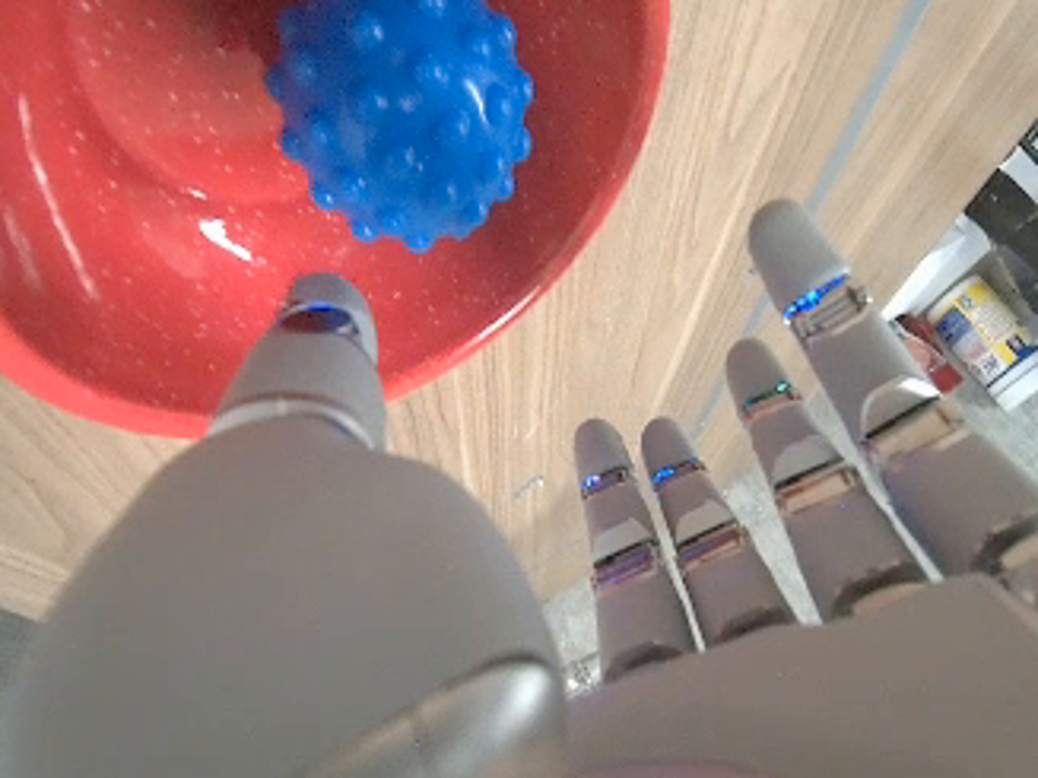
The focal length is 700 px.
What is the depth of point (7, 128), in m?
0.137
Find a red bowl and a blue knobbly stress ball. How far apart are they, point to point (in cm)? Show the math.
Red bowl: pixel (36, 287), depth ≈ 15.0 cm
Blue knobbly stress ball: pixel (398, 93), depth ≈ 13.7 cm
Difference in the image plane ≈ 8.7 cm
Depth difference = 15.0 - 13.7 = 1.3 cm
Straight-line distance = √(difference in the image plane² + depth difference²) = √(8.7² + 1.3²) = 8.8 cm
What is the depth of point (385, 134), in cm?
14.1
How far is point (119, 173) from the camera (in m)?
0.173
